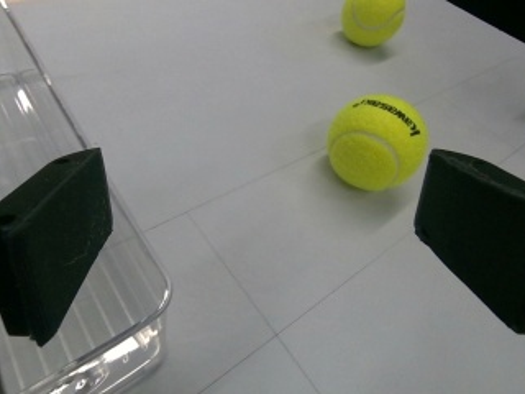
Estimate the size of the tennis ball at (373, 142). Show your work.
Real span ≈ 6.3 cm
Edge pixels: (327, 142), (427, 142)
Span in the image = 427 − 327 = 100 px
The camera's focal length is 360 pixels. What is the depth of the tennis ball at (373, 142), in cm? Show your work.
Depth = focal length × real span / span in the image = 360 × 6.3 / 100 = 22.7 cm
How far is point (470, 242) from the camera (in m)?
0.077
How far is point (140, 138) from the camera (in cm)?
25.0
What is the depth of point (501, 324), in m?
0.212
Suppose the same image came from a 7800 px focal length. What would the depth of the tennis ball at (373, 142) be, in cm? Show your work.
Depth = focal length × real span / span in the image = 7800 × 6.3 / 100 = 491.4 cm
